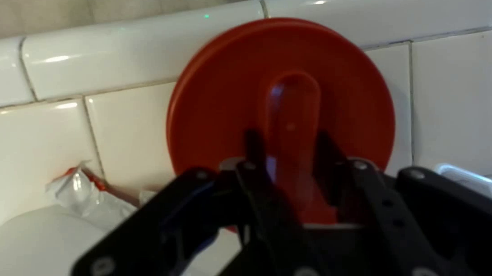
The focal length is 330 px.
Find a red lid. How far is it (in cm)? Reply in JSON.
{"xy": [279, 79], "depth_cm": 15.4}
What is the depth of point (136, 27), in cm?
21.2
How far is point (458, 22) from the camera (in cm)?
22.0
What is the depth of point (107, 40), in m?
0.211
